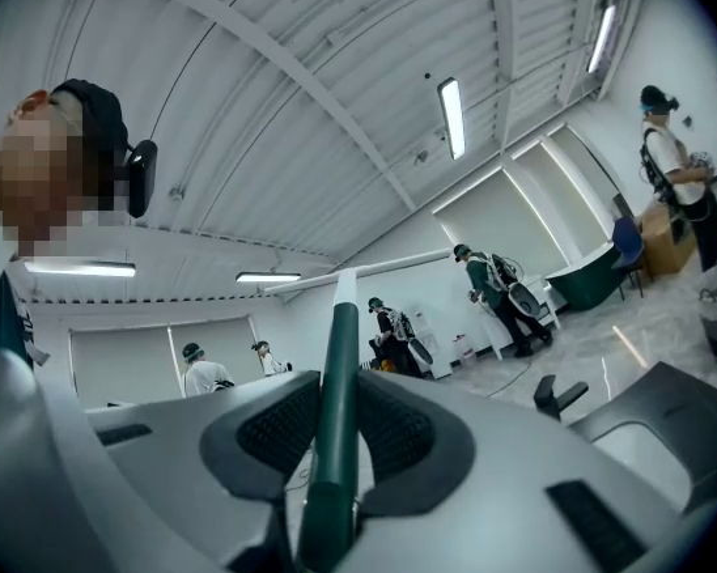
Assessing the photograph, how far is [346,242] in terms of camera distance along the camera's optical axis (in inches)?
141.58

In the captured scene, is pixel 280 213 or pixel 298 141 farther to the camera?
pixel 280 213

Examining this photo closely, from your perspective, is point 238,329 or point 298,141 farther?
point 238,329

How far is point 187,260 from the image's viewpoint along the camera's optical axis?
1.959 m

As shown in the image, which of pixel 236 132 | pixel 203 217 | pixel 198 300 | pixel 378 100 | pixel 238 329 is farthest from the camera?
pixel 238 329

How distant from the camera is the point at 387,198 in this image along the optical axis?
9.250ft

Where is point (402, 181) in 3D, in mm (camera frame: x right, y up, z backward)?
(643, 1480, -2558)

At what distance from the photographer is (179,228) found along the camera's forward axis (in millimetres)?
1472

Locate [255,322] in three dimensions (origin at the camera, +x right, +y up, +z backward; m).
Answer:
(-2.231, -0.816, -3.951)

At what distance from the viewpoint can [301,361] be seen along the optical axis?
4.462m

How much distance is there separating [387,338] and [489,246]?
215.0cm

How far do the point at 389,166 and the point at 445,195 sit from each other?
4.936ft

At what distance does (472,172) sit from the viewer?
9.469 feet

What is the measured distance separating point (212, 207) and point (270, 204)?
1.955ft

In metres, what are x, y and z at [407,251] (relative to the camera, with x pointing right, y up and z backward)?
(0.863, 0.600, -3.384)

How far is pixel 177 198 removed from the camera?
115.5cm

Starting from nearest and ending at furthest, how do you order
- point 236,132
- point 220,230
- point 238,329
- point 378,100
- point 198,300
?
point 236,132 → point 378,100 → point 220,230 → point 198,300 → point 238,329

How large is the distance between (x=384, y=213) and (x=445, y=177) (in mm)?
1198

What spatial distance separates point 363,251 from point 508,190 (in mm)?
2815

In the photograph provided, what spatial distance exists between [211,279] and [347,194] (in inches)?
96.78

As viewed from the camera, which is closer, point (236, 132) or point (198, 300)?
point (236, 132)

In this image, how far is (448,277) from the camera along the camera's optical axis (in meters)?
3.061

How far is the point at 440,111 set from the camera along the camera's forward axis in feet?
5.293
